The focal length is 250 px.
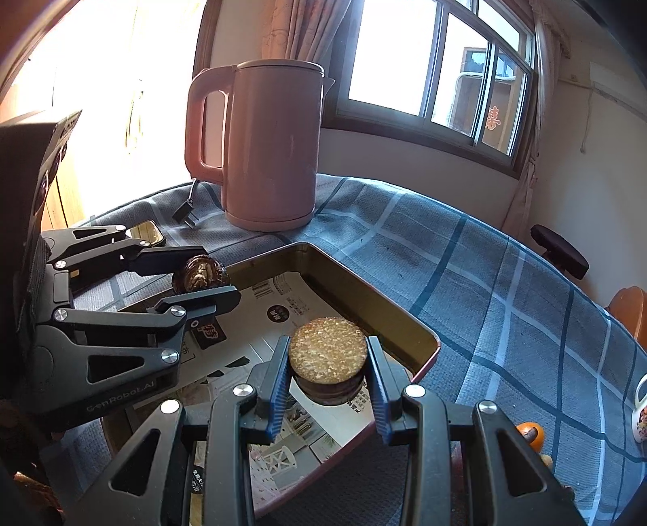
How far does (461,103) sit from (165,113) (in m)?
2.21

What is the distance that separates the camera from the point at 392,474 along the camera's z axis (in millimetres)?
115

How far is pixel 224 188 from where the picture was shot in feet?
1.02

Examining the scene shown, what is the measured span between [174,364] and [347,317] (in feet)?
0.51

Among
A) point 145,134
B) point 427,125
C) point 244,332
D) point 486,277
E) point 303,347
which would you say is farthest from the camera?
point 145,134

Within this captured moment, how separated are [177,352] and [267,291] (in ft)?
0.43

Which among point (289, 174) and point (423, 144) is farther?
point (423, 144)

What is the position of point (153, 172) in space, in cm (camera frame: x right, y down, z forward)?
(-126.2, -77.0, 135.8)

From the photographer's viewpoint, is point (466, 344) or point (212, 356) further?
point (466, 344)

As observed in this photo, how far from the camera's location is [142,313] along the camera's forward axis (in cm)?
8.9

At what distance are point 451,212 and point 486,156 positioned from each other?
158.2 cm

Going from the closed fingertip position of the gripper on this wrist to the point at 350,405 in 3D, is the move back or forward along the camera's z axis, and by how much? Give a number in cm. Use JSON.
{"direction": "forward", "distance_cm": 2.3}

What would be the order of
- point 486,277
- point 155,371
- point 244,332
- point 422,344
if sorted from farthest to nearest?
1. point 486,277
2. point 244,332
3. point 422,344
4. point 155,371

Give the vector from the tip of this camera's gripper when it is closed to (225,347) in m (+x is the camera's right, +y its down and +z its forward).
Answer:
(-0.077, 0.016, 0.043)

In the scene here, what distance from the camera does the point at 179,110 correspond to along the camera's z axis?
1.41 m

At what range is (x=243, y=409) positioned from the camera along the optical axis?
0.230ft

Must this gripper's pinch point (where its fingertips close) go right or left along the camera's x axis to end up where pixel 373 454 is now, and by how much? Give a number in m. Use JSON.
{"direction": "right", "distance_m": 0.029}

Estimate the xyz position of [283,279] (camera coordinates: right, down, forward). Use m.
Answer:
(-0.041, 0.001, 0.231)

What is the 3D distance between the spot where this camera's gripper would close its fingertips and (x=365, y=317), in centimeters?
7.9

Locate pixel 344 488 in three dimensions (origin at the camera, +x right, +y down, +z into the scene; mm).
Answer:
(10, 123, 107)

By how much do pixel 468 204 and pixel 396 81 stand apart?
101.9 centimetres

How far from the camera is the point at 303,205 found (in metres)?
0.33

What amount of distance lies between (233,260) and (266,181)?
114 millimetres

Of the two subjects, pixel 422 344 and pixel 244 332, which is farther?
pixel 244 332

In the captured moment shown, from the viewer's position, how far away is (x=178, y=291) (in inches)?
5.42

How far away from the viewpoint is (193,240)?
0.916ft

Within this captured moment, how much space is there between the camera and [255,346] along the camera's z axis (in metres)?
0.18
